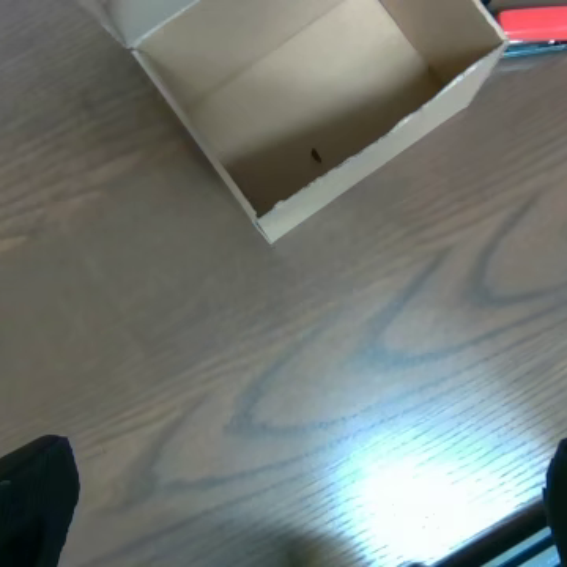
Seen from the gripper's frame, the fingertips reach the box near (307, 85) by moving 0.1 inches right, 1.4 inches up and 14.5 inches forward.
